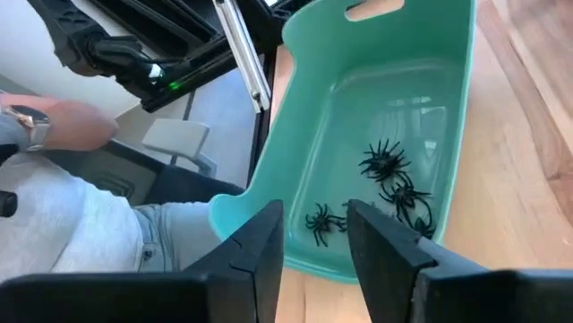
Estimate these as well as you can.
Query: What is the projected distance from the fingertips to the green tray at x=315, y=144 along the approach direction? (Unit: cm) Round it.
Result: 16 cm
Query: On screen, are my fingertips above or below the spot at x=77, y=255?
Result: Above
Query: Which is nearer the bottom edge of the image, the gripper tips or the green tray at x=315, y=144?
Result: The gripper tips
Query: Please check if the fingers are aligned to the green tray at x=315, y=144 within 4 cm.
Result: Yes
